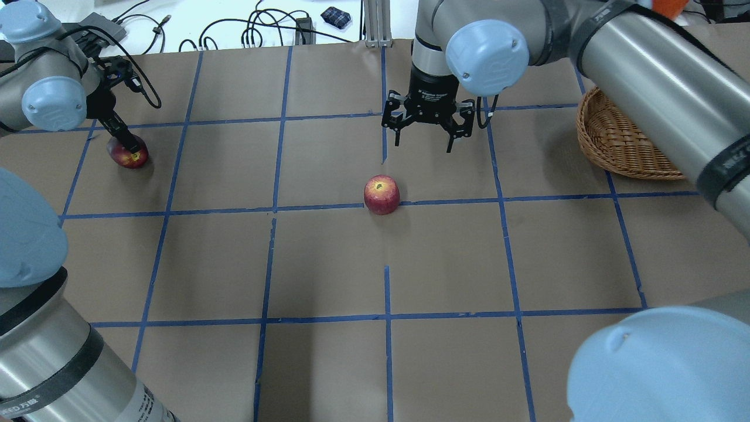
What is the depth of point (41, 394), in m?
0.352
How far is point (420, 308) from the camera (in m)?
0.792
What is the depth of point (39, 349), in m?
0.346
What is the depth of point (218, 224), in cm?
89.0
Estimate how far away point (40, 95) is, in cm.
57.2
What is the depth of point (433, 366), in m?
0.744
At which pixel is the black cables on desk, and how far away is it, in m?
(266, 27), 1.229 m
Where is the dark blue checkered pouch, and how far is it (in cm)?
(337, 18), 121.1 cm
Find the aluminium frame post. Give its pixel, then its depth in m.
(377, 12), 0.973 m
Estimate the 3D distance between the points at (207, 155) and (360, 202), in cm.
38.4
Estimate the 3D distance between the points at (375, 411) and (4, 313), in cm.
56.4
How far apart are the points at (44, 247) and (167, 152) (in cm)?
69.7
